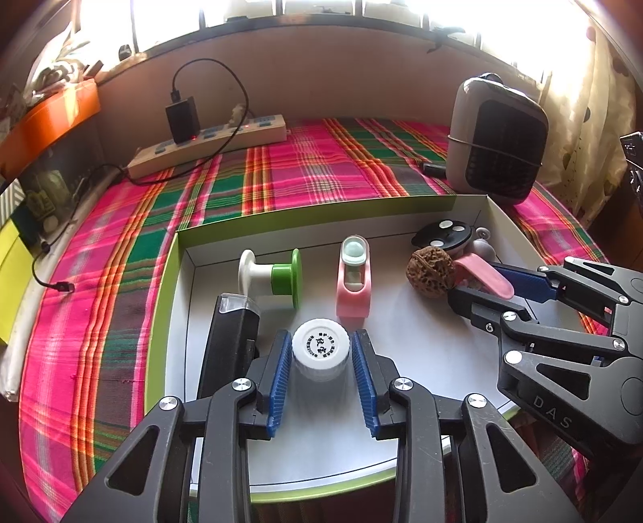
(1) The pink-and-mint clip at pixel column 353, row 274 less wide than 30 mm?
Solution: Yes
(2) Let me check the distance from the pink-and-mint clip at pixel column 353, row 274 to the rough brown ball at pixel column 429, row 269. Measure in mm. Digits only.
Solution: 44
